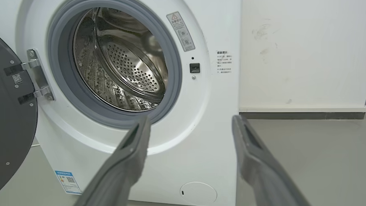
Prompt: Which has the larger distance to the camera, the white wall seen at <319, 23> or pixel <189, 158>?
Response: Looks like the white wall seen at <319, 23>.

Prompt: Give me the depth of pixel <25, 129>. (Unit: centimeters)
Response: About 51.7 cm.

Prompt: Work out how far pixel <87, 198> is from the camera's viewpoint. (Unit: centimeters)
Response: It's roughly 6.6 cm from the lens.

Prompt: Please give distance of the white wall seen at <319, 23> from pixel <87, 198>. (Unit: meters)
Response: 1.081 m or so.

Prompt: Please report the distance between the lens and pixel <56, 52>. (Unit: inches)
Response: Depth: 20.4 in.

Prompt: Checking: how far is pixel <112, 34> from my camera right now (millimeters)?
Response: About 849 mm from the camera.

